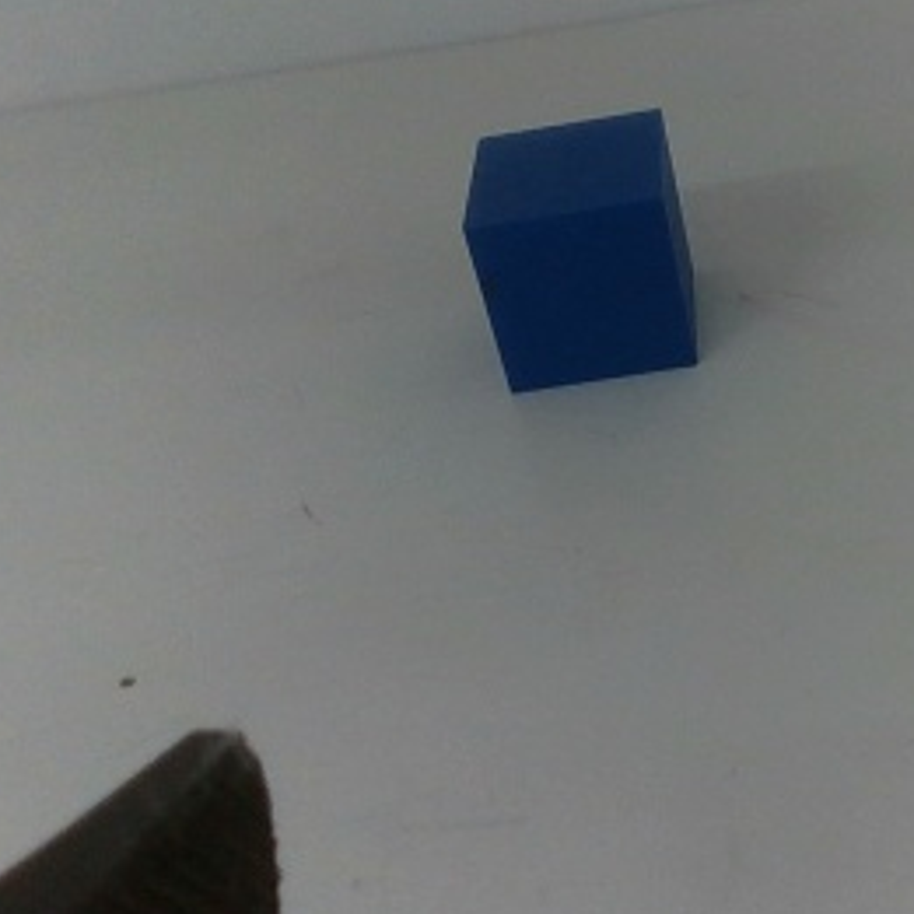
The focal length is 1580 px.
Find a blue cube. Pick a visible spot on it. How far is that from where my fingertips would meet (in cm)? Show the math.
Where the fingertips would meet: at (761, 835), depth ≈ 11.9 cm
Blue cube: at (583, 250), depth ≈ 39.8 cm
Forward = object depth − fingertip depth = 39.8 − 11.9 = 27.9 cm
Right of the fingertips ≈ -2.9 cm
Down from the fingertips ≈ -7.3 cm
Straight-line distance = √(forward² + right² + down²) = √(27.9² + (-2.9)² + (-7.3)²) = 29.0 cm
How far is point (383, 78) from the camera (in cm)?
62.9
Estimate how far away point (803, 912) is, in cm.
27.4
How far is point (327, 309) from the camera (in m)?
0.48
